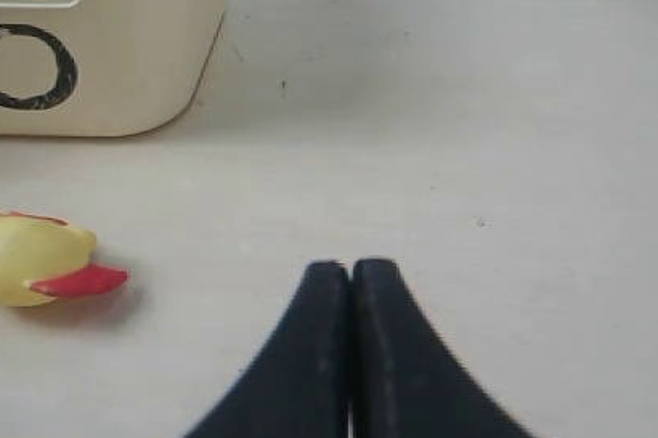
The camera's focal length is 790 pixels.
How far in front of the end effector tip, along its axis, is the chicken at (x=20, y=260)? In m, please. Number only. 0.202
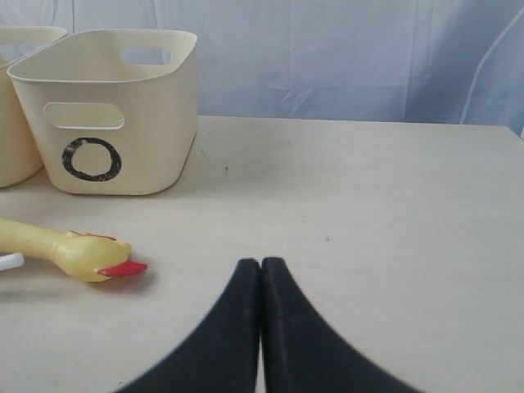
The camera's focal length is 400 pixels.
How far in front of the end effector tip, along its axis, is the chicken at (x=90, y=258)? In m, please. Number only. 0.202
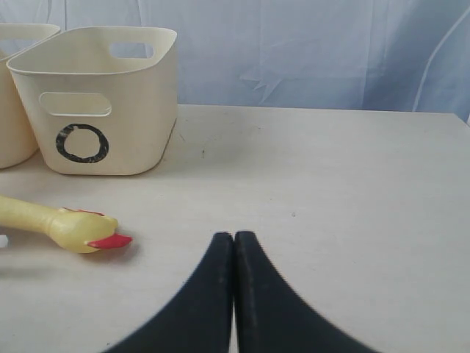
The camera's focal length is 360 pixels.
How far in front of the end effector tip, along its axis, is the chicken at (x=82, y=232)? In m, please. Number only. 0.203
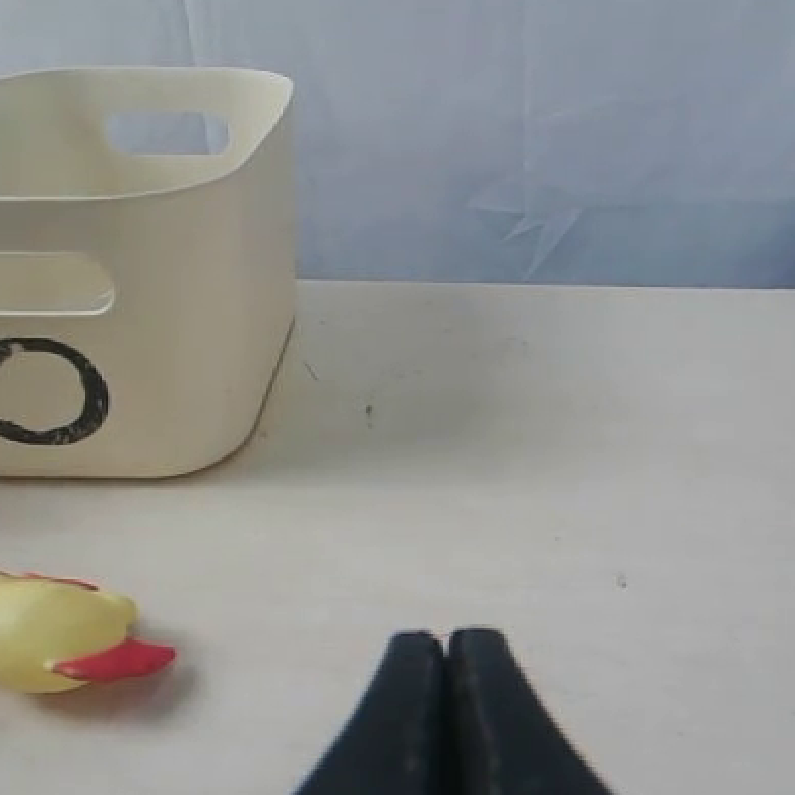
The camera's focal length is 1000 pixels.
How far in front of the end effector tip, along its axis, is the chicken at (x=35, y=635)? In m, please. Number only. 0.203
